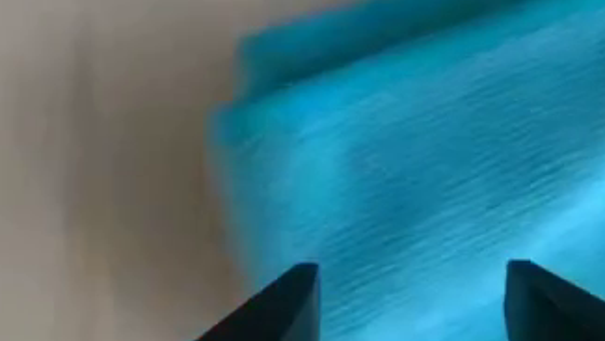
| camera-to-spot at pixel 147,66 distance (millimeters) | 138 |
| line length the spot at pixel 218,75 to the spot at pixel 537,28 (millimeters) | 80 |
| the spot at pixel 497,43 distance from lens (millimeters) | 147 |
| lens-to-spot at pixel 21,45 distance (millimeters) | 132 |
| viewer distance to the spot at pixel 537,28 (millimeters) | 148 |
